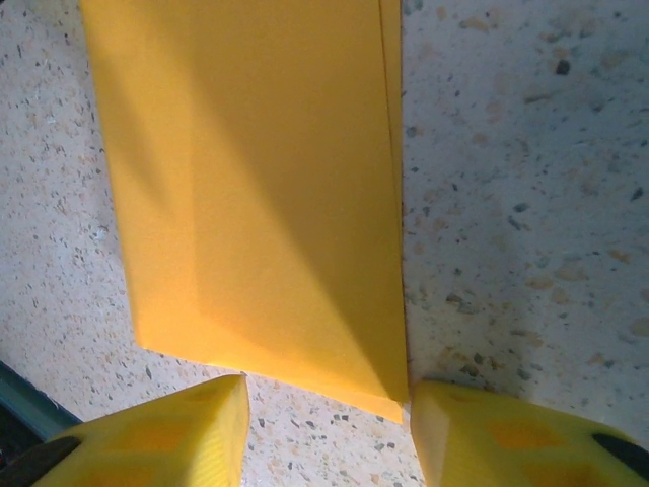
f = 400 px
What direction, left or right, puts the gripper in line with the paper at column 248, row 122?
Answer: I'm going with left.
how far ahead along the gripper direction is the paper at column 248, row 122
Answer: Approx. 30 mm.
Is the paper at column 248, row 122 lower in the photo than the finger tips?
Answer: No.
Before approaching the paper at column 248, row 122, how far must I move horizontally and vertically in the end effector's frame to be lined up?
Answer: Move 20 mm left and 57 mm up.
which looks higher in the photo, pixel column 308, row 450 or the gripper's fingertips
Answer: In the photo, the gripper's fingertips appear higher than pixel column 308, row 450.
